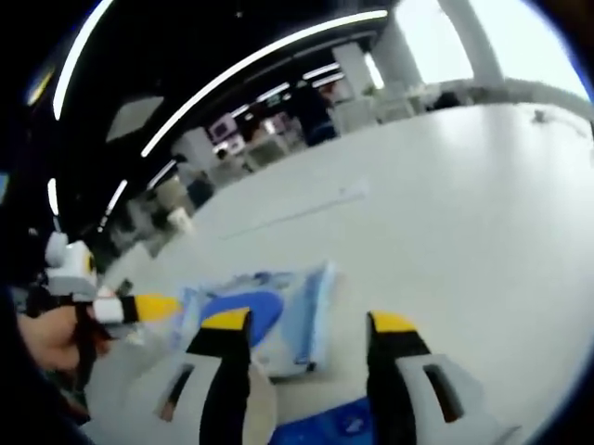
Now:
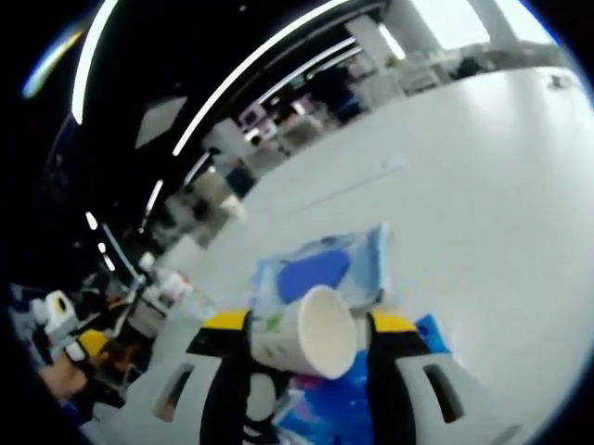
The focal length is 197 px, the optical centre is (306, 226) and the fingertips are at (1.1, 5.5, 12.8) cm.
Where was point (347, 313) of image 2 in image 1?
[267, 381]
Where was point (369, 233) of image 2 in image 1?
[310, 275]
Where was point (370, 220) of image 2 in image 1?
[316, 255]
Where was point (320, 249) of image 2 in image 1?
[251, 287]
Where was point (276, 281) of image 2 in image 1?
[199, 317]
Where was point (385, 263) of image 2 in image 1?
[323, 322]
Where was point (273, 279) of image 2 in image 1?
[197, 314]
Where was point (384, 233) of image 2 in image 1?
[328, 276]
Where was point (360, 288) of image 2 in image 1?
[289, 350]
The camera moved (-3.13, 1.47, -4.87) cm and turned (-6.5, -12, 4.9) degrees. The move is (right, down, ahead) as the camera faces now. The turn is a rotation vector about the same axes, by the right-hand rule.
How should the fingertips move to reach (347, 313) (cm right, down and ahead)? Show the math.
Match in image 1: (267, 381)
Lens distortion: too large to triangulate
Depth ~ 15.8 cm
Right of the camera ~ 3.6 cm
Down from the camera ~ 7.7 cm
Offset = (right, down, depth) - fingertips = (3.6, 7.7, 15.8) - (1.1, 5.5, 12.8) = (2.5, 2.2, 3.0) cm
Between the fingers? no
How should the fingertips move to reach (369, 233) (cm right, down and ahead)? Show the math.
Match in image 1: (310, 275)
Lens distortion: small
Without the rotation = (310, 275) rotated by (6.5, 12, -4.9) degrees = (355, 251)
Shift in y = 251 - 233 = 18 px
Pixels from centre = 251 - 226 = 25 px
Depth = (focal length * move down - pixels from centre * move ahead) / shift = (197 * 1.47 - 25 * (-4.87)) / 18 = (289.59 - (-121.75)) / 18 = 411.34 / 18 = 22.9 cm
Right of the camera ~ 7.6 cm
Down from the camera ~ 0.8 cm
Offset = (right, down, depth) - fingertips = (7.6, 0.8, 22.9) - (1.1, 5.5, 12.8) = (6.5, -4.7, 10.1) cm
Between the fingers? no
